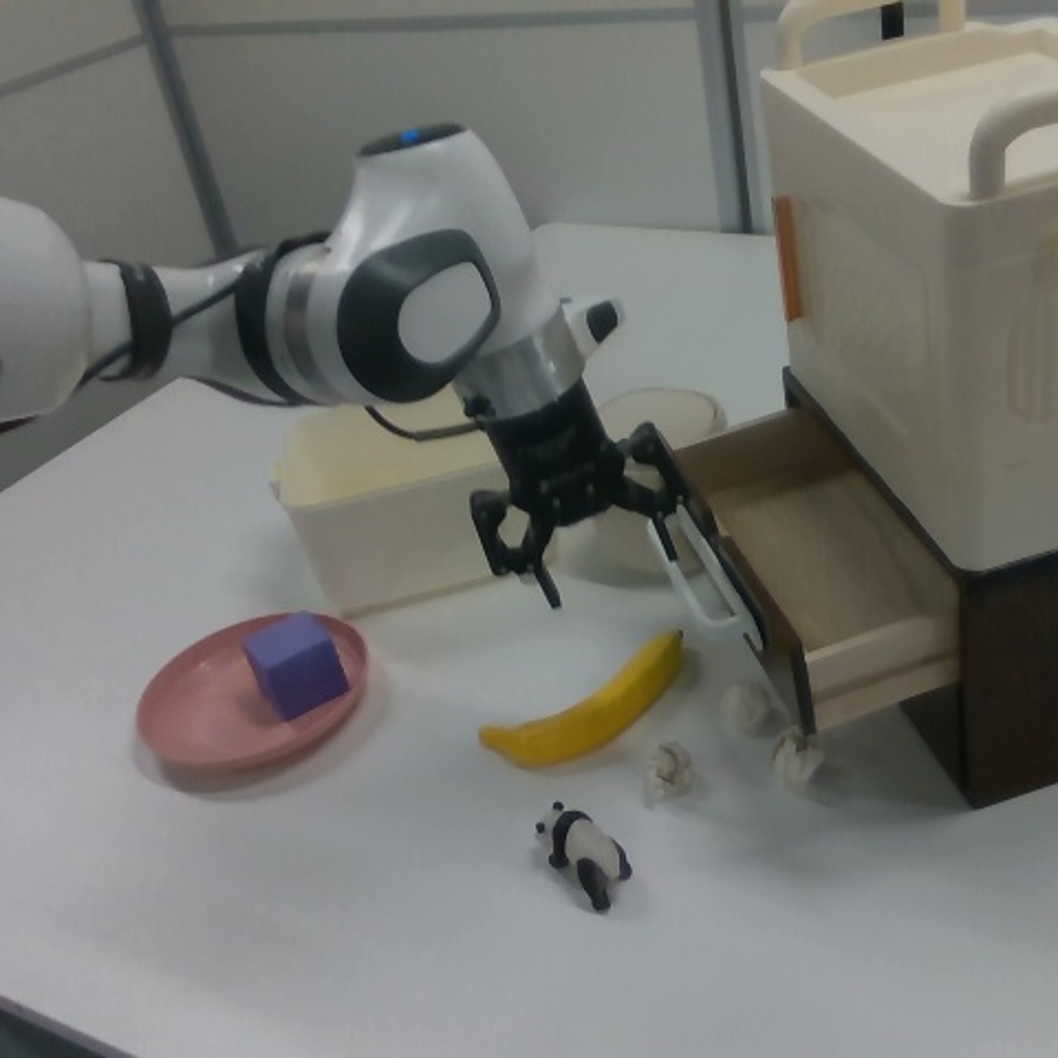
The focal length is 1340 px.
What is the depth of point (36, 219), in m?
0.589
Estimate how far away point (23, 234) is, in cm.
57.3
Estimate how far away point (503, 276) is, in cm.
81.1
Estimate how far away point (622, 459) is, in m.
0.925
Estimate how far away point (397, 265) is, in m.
0.741
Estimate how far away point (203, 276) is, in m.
0.784
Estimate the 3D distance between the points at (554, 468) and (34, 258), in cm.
37.2
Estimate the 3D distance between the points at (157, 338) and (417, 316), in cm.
14.8
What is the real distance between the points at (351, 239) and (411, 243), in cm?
3.3
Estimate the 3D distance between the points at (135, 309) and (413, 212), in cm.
16.1
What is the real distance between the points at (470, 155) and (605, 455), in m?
0.226
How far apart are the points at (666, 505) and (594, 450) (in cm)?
8.2
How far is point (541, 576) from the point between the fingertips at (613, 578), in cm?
5.7
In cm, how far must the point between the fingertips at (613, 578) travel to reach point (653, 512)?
6.7
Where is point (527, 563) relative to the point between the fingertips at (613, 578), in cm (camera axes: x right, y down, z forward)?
-5.8, -1.2, -3.7
